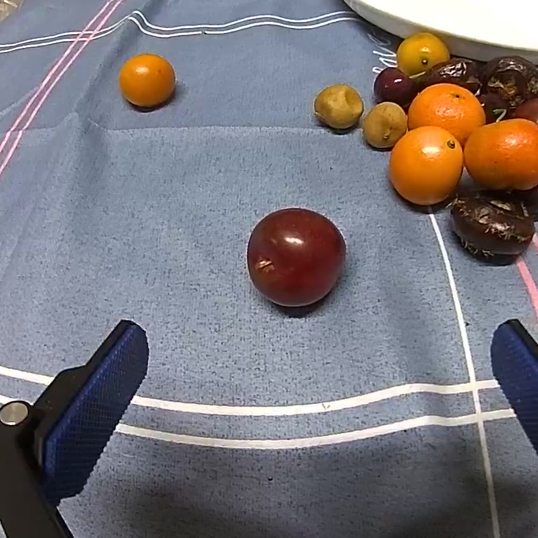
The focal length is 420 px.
Query: Applying a synthetic depth-of-field filter focused right near the lens, which would lose more detail, the dark red plum or the small orange @ (147, 81)?
Result: the small orange
Query: Subtracting the camera distance of the dark red plum from that of the small orange @ (147, 81), is the result negative or positive?
Result: positive
Query: If this photo were mirrored left to right, would the small orange @ (147, 81) end up on the left half?
Result: no
Query: After swapping the positions of the dark red plum and the small orange @ (147, 81) in an editor, which side of the dark red plum is the small orange @ (147, 81) on, right or left?
Result: right
Query: Using top-left origin pixel coordinates, which of the small orange @ (147, 81) or the dark red plum has the maximum vertical coordinate?
Result: the dark red plum
